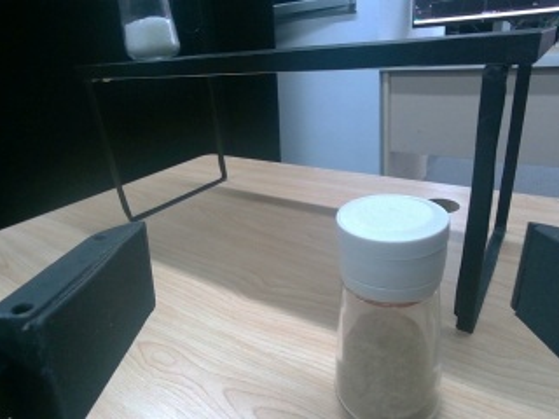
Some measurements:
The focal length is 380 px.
Say how far the spot at pixel 182,145 is from the white cap at 392,248. [metres] Answer: Around 1.52 m
What's the depth to the spot at pixel 460,123? [metres] Answer: Around 1.67 m
Let me know the depth of the white cap at 392,248. [metres] Answer: Around 0.22 m
Identify whichever of the spot at pixel 414,21 and the spot at pixel 517,212 lies farther from the camera. Answer: The spot at pixel 414,21
Distance of the spot at pixel 524,173 from the lens? [metres] Answer: Around 1.96 m
Need the farther of the spot at pixel 182,145 and the spot at pixel 0,247 from the camera. Answer: The spot at pixel 182,145
Give me the depth of the spot at pixel 435,130. [metres] Answer: Around 1.76 m
